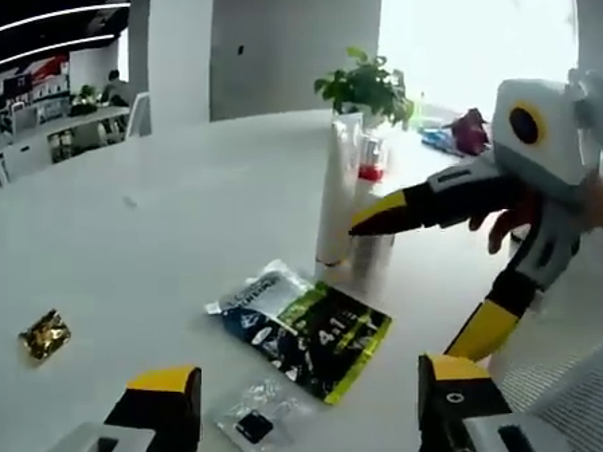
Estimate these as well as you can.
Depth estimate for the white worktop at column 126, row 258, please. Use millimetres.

331 millimetres.

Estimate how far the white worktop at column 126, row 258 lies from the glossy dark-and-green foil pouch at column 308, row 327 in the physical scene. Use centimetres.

26 centimetres.

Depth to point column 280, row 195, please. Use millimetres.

528 millimetres.

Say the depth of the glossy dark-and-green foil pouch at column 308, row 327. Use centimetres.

26 centimetres.

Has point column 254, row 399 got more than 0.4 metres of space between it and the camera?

No.

